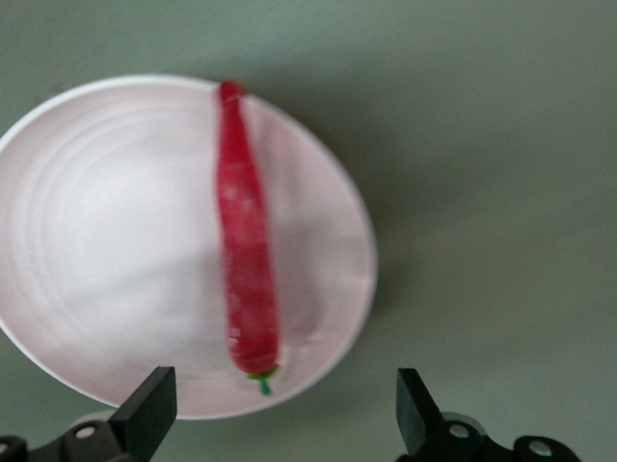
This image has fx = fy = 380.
Prompt: Which direction and how far sideways to align the fingertips with the pale pink plate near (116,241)? (Unit: m) Count left as positive.
Response: 0.097

Prompt: The red chili within 0.14 metres of the fingers' ends? Answer yes or no.
Response: yes

Prompt: If the hand keeps moving straight where it points, how far until the fingertips are level with the pale pink plate? (Unit: m)
Response: 0.044

